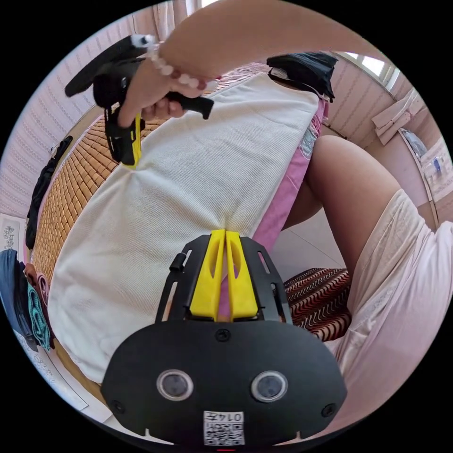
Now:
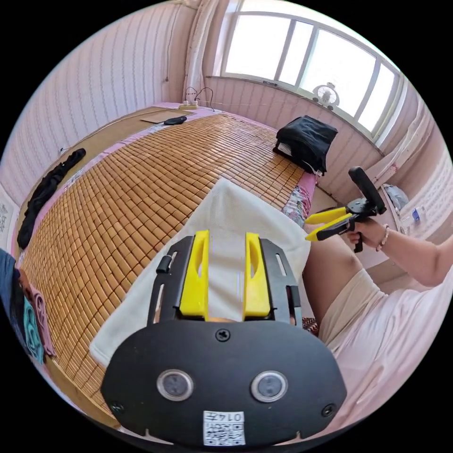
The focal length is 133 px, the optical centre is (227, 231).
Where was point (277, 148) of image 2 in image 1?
[270, 73]
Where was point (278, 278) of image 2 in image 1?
moved
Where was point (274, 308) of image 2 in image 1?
on the gripper
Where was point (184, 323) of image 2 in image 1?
on the gripper
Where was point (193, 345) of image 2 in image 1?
on the gripper
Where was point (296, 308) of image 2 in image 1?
on the gripper
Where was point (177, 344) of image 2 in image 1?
on the gripper
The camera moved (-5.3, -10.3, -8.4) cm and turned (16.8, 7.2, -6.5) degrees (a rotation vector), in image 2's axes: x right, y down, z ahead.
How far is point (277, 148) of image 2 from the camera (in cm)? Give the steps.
Match in image 1: (270, 73)
Lens distortion: too large to triangulate
Estimated depth ≈ 57.4 cm
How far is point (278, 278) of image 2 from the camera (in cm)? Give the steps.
Match in image 1: it moved, so can't triangulate
Estimated depth ≈ 7.8 cm
